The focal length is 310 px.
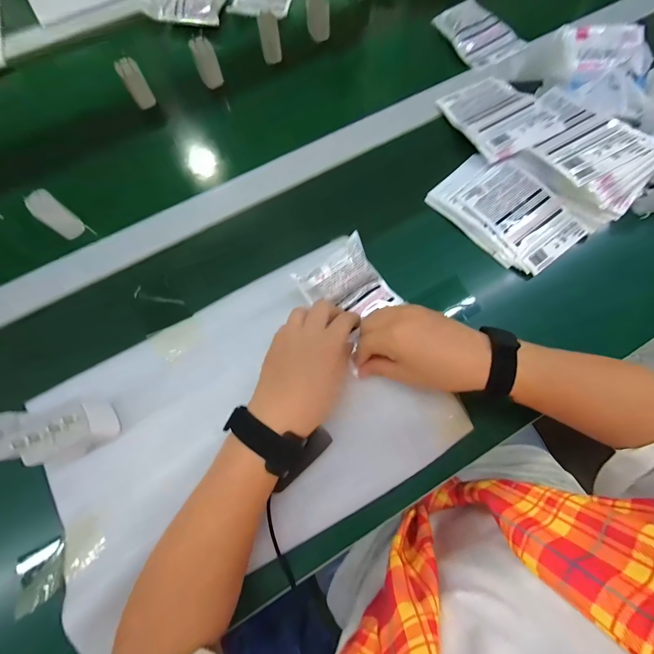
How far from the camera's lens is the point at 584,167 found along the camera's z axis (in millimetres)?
376

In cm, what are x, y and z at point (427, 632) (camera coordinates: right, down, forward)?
(6.5, 19.6, 20.1)

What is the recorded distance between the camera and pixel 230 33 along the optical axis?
587mm

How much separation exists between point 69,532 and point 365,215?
2.166 ft

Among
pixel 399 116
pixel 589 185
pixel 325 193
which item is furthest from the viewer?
pixel 325 193

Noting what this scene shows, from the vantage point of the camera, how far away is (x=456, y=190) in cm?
41.2

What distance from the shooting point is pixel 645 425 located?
0.911 ft

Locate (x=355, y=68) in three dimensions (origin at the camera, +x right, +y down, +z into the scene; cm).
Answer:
(7.8, -70.3, 84.6)

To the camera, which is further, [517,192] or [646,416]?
[517,192]

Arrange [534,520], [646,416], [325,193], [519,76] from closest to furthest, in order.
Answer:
[534,520]
[646,416]
[519,76]
[325,193]

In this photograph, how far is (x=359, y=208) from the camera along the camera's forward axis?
2.185 ft

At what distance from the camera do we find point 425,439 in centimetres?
34.2

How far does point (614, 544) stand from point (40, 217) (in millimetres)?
630

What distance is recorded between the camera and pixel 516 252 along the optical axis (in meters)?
0.383

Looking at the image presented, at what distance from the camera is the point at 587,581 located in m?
0.185

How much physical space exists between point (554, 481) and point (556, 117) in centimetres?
48.4

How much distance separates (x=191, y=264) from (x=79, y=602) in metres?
0.523

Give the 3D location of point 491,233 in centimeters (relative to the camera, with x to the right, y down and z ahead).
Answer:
(20.5, -11.6, 38.9)

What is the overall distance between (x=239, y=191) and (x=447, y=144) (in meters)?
0.429

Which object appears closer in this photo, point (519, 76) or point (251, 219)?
point (519, 76)

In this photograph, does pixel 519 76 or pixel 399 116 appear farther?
pixel 399 116

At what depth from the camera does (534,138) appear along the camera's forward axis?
1.313ft

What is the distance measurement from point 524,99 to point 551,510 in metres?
0.497
